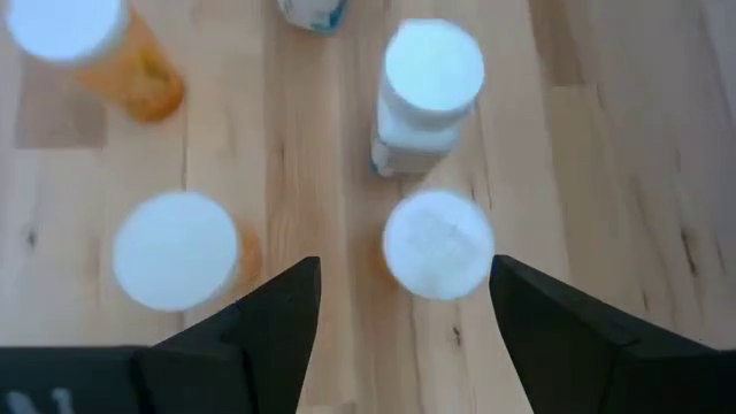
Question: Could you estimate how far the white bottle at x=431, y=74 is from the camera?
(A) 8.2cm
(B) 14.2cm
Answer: B

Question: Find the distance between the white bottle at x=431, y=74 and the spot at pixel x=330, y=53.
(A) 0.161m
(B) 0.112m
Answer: B

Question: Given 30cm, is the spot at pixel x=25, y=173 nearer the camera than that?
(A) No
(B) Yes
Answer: B

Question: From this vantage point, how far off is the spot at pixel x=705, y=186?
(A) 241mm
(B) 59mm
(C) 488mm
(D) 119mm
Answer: A

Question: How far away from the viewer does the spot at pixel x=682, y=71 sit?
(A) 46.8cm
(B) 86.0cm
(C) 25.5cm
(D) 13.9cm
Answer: C

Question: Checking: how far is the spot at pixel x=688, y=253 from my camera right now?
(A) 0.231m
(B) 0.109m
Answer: A

